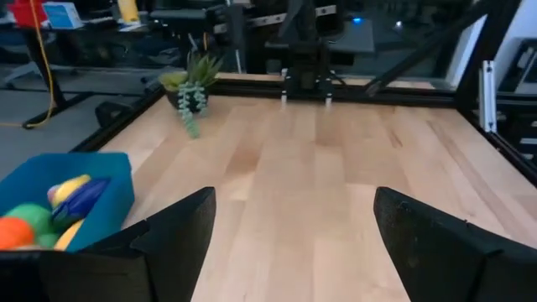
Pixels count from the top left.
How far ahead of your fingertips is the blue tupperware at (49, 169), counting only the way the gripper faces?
227 millimeters
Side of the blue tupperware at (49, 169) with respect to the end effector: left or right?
Left
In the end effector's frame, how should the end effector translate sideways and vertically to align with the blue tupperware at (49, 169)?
Left 303 millimeters, then down 84 millimeters
